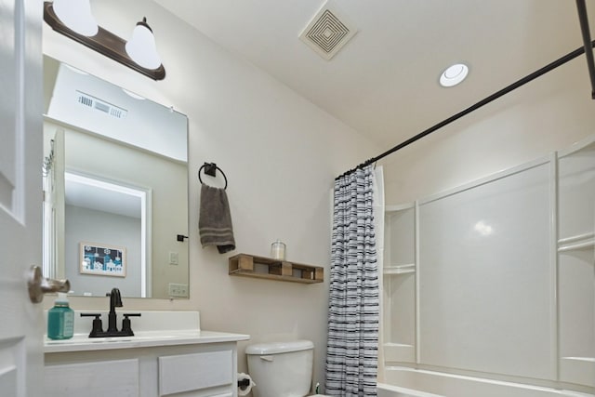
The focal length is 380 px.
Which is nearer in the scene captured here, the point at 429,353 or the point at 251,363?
the point at 251,363

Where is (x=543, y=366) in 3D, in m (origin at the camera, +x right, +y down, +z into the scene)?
(1.47, 1.01, 2.25)

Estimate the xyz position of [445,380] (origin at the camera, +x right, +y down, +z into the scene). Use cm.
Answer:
(108, 133, 274)

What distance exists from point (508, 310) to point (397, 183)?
1415 mm

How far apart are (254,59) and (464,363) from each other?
2.58 m

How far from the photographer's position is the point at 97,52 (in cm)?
176

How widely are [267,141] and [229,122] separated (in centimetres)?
32

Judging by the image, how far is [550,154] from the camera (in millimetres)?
2396

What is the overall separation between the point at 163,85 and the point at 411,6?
57.7 inches

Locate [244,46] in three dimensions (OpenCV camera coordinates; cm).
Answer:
(-33, -97, 239)

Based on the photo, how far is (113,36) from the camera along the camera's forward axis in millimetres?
1794

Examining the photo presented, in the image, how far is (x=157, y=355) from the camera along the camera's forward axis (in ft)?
4.22

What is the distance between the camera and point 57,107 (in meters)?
1.61

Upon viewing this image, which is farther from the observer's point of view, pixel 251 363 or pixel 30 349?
pixel 251 363

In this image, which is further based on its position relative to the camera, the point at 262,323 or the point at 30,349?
the point at 262,323

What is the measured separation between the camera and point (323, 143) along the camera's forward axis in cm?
297

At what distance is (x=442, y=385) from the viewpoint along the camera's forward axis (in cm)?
275

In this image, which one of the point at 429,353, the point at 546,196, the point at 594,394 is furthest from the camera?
the point at 429,353

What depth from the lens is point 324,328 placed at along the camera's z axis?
2.67 m

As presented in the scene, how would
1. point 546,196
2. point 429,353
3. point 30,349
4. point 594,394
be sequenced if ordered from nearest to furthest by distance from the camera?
point 30,349
point 594,394
point 546,196
point 429,353

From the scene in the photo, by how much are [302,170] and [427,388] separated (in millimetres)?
1895

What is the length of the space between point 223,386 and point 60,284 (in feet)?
3.39

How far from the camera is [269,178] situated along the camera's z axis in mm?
2480
